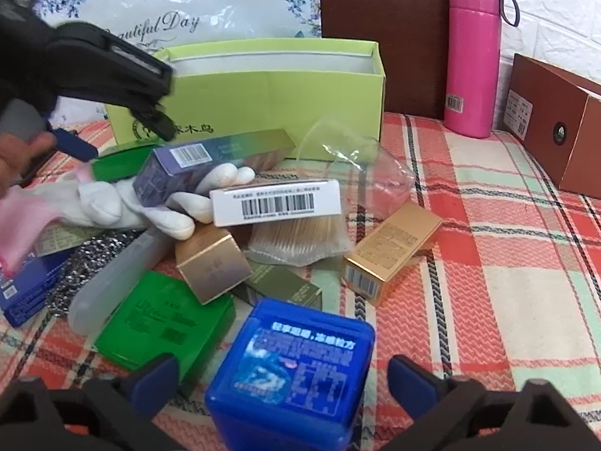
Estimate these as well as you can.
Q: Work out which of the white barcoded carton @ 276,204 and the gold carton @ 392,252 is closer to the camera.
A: the white barcoded carton
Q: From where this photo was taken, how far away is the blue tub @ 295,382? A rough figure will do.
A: 5 inches
